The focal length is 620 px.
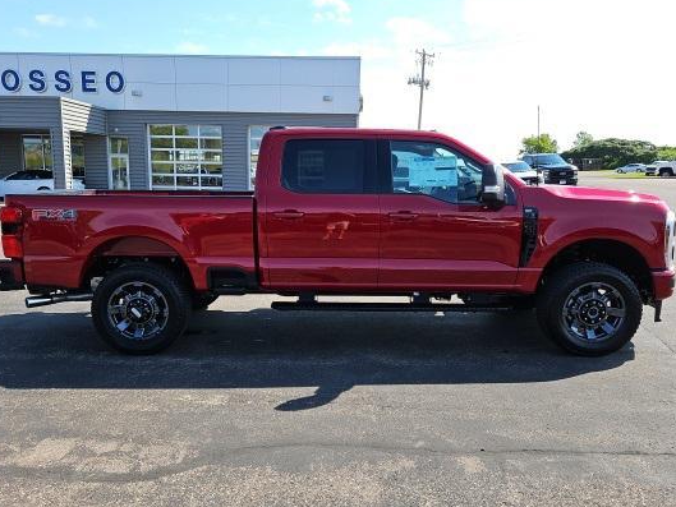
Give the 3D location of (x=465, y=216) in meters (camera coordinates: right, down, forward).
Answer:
(1.13, -0.33, 5.51)

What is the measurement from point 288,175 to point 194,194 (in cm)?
93

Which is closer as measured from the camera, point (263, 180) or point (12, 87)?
point (263, 180)

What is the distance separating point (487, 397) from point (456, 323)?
7.37ft

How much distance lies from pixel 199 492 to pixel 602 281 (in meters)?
3.96

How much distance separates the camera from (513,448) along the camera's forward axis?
3.89m

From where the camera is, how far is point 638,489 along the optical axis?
11.3 ft

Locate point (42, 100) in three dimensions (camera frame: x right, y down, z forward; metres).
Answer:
(-10.53, -5.47, 22.05)

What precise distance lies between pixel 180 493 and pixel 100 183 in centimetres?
2593

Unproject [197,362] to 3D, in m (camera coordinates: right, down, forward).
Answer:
(-1.25, 0.96, 5.52)

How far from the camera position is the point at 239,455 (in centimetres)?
379

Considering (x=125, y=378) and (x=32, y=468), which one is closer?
(x=32, y=468)

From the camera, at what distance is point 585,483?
349 centimetres

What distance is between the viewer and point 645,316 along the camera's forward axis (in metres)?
7.29

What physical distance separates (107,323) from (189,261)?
0.92m

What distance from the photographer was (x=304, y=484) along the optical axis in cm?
346

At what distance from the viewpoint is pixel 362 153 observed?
5.65 m

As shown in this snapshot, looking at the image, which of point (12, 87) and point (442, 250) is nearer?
point (442, 250)

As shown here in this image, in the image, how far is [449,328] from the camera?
6.70m

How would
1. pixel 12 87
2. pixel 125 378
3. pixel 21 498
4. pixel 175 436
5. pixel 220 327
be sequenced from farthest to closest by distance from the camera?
pixel 12 87 → pixel 220 327 → pixel 125 378 → pixel 175 436 → pixel 21 498

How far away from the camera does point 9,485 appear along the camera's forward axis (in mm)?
3406

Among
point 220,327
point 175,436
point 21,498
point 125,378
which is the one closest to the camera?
point 21,498

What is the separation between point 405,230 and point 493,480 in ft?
8.27
